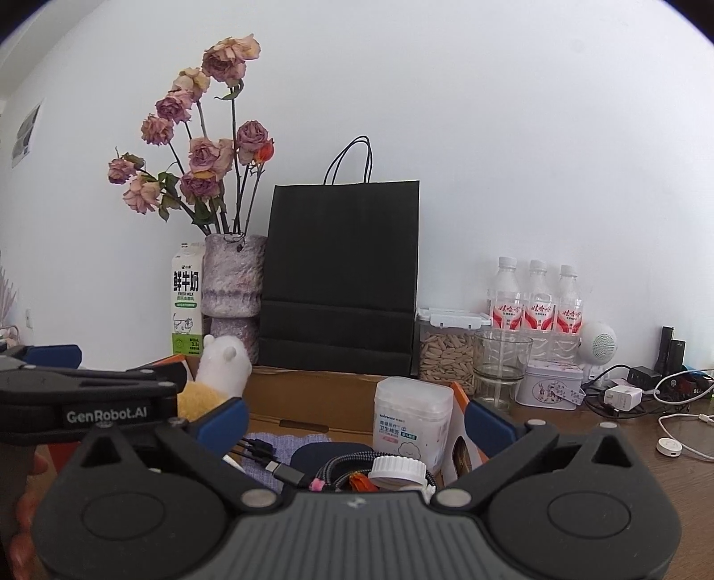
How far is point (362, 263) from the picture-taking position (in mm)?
497

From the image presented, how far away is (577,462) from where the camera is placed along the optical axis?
0.060 m

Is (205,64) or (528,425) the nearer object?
(528,425)

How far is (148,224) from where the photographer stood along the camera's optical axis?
2.310 feet

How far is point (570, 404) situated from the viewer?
0.422 m

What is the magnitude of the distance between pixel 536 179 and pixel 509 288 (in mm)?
228

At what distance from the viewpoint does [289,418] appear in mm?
370

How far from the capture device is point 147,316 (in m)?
0.734

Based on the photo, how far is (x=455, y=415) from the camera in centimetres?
28.2

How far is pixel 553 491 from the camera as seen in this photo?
0.051 meters

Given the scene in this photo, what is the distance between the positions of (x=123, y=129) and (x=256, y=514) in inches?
44.81

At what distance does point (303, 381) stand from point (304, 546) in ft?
1.059

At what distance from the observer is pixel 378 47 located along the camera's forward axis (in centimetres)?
53.5

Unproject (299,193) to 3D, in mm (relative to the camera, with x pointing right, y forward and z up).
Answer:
(-97, 518, 214)

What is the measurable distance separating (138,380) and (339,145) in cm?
59.5

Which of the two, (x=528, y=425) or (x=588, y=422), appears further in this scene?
(x=588, y=422)

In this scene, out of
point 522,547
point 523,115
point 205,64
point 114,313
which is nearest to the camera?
point 522,547

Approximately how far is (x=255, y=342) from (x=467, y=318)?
375mm

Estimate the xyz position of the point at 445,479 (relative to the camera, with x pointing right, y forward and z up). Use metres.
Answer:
(0.077, 0.260, -0.138)

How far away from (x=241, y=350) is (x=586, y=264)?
0.603 m

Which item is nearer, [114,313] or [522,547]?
[522,547]

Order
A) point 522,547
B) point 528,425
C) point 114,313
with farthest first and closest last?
point 114,313, point 528,425, point 522,547

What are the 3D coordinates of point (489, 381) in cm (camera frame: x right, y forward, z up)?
(18.7, 44.0, -8.4)
